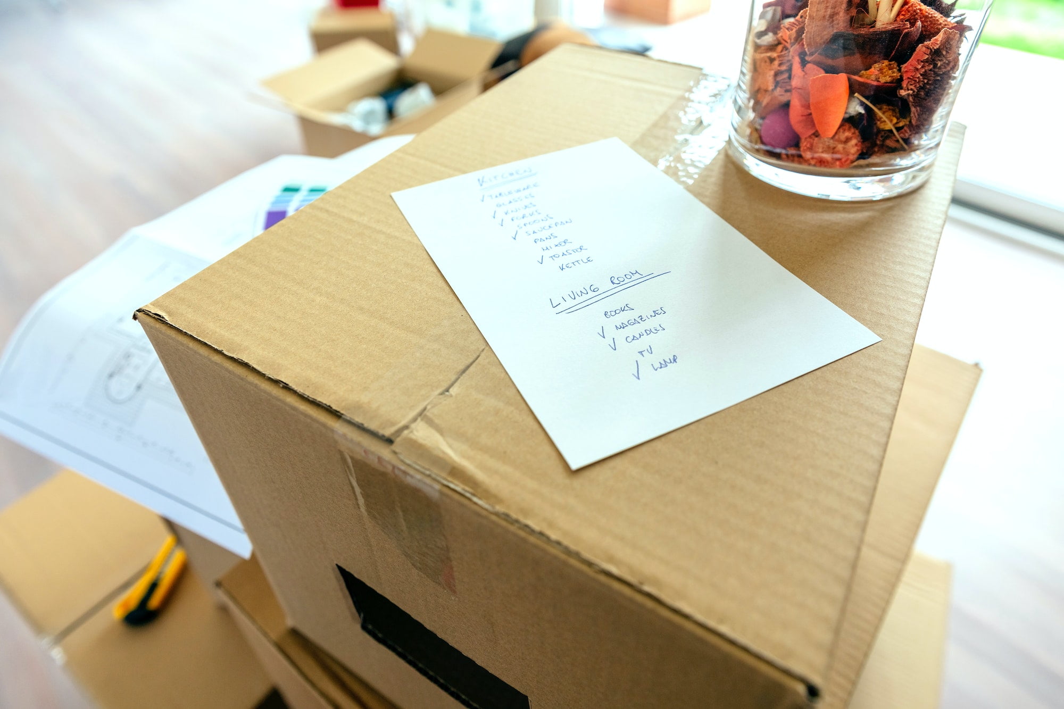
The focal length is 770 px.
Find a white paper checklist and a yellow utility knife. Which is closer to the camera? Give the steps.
White paper checklist: pixel (618, 296), depth ~ 37.6 cm
Yellow utility knife: pixel (152, 585), depth ~ 70.3 cm
Depths: 37.6 < 70.3
Closer: white paper checklist
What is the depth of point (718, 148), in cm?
47.7
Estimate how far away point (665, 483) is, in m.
0.300
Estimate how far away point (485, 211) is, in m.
0.430
